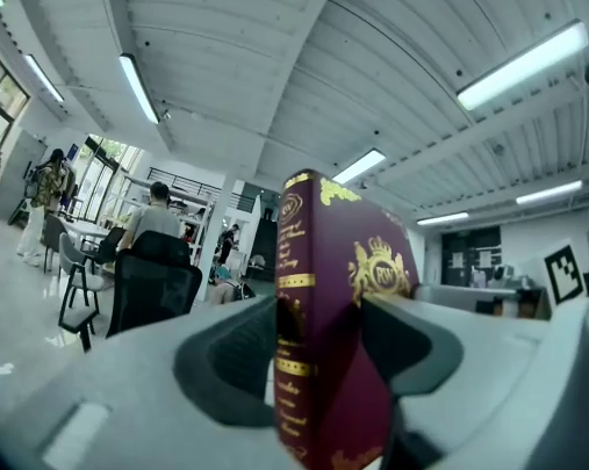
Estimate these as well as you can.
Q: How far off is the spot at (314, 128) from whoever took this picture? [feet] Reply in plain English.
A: Around 6.8 feet.
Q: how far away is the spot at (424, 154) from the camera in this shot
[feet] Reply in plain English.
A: 6.1 feet or so.
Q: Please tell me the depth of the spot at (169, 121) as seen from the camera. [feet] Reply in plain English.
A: Maybe 7.9 feet.
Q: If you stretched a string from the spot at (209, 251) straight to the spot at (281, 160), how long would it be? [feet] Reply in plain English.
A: Roughly 7.5 feet in a straight line.
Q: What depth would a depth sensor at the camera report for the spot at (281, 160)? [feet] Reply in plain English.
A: Depth: 10.2 feet.
